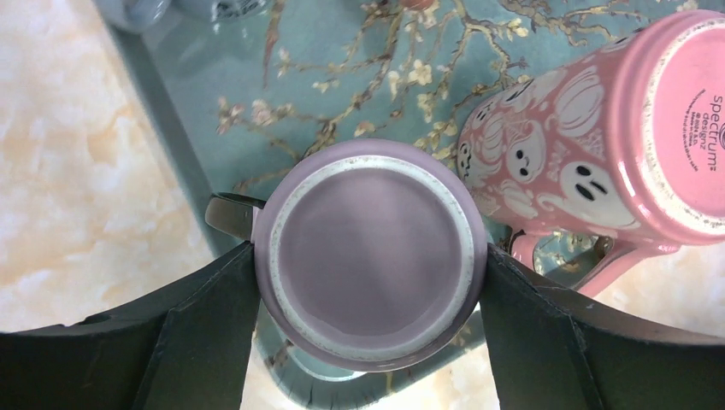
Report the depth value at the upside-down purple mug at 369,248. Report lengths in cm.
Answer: About 13.0 cm
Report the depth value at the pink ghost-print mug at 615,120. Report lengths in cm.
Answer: About 12.4 cm
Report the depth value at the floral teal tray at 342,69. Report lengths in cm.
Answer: About 21.7 cm
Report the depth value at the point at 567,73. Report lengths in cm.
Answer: About 15.5 cm
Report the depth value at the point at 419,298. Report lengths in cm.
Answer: About 13.0 cm
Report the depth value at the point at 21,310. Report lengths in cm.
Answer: About 18.5 cm
